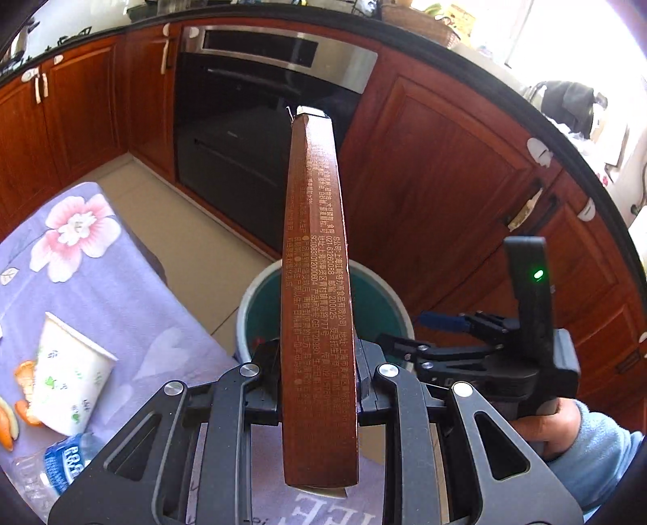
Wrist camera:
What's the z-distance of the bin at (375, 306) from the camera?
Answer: around 380 millimetres
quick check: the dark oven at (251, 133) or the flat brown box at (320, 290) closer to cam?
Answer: the flat brown box
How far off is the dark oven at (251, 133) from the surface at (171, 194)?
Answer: around 608 millimetres
